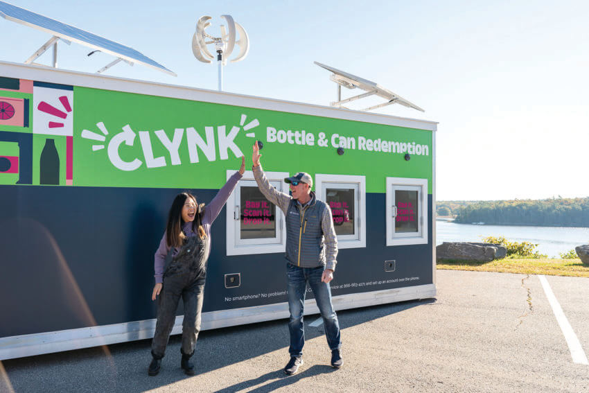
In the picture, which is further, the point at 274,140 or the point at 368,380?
the point at 274,140

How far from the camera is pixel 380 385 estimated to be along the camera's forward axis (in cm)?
338

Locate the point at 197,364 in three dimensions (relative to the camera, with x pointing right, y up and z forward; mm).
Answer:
(-901, -1558, 3850)

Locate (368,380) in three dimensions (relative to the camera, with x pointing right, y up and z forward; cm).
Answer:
(62, -154, 347)

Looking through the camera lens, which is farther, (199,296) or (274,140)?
(274,140)

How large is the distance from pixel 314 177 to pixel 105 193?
2.52 metres

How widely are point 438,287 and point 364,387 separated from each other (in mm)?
4783

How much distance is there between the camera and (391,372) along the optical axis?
3662mm

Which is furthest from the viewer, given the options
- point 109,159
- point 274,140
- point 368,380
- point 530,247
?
point 530,247

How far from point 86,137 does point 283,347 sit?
2.91 m

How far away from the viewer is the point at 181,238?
3.57 metres

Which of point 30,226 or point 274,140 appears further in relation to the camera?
point 274,140

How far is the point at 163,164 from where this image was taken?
4.48m

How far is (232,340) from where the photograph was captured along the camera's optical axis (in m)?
4.56

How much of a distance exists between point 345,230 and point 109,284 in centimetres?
302

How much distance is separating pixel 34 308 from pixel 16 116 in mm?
1773

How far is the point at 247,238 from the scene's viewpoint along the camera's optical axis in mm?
5000

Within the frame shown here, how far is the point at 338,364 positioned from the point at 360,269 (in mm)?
2163

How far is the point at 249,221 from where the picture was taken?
5.03m

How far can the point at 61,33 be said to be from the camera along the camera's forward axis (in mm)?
4723

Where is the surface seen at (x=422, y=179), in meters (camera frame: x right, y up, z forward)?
(2.00, 0.26, 6.51)

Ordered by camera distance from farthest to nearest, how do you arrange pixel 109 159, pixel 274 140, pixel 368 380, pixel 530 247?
pixel 530 247 → pixel 274 140 → pixel 109 159 → pixel 368 380

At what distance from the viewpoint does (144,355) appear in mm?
4098
